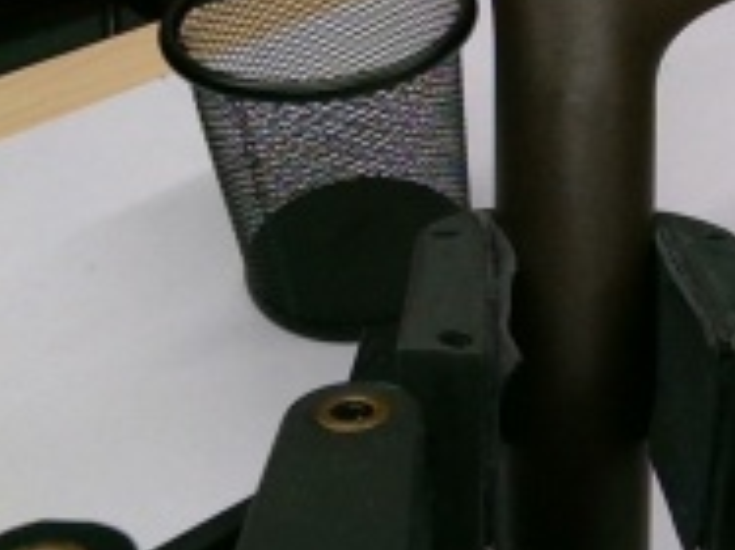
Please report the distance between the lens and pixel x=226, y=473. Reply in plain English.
10.1 in, roughly.
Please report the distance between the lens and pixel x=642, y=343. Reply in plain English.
3.3 in, roughly.
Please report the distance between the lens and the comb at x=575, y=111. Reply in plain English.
3.2 in, roughly.
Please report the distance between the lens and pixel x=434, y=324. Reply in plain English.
2.8 in, roughly.
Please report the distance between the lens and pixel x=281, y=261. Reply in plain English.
10.7 in, roughly.
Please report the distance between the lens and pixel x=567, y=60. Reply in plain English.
3.2 in, roughly.
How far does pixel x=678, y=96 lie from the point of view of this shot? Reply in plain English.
14.4 in or so.
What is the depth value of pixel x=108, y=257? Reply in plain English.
13.2 in from the camera.
